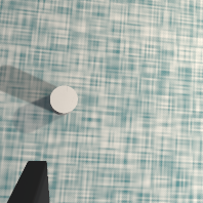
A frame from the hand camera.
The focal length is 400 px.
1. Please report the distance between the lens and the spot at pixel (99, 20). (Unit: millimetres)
~481 millimetres
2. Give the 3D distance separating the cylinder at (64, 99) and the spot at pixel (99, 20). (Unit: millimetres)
~120 millimetres
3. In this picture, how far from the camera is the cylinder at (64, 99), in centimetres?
~42.0 centimetres
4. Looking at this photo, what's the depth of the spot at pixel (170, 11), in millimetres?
~494 millimetres
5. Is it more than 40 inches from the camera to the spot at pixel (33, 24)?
no
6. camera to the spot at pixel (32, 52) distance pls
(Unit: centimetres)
~46.7 centimetres
